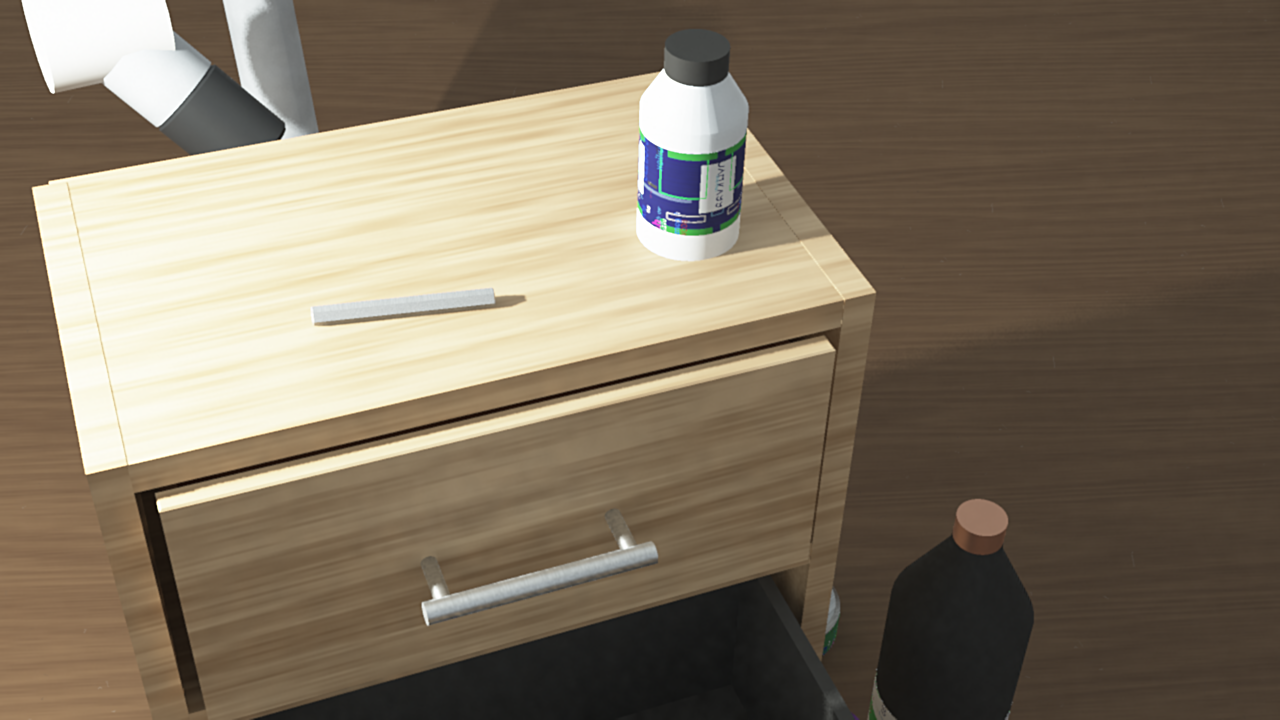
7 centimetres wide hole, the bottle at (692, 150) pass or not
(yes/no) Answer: yes
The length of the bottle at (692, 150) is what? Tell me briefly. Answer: 11 centimetres.
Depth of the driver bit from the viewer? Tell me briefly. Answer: Looks like 76 centimetres.
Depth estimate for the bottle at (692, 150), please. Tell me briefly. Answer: Roughly 76 centimetres from the viewpoint.
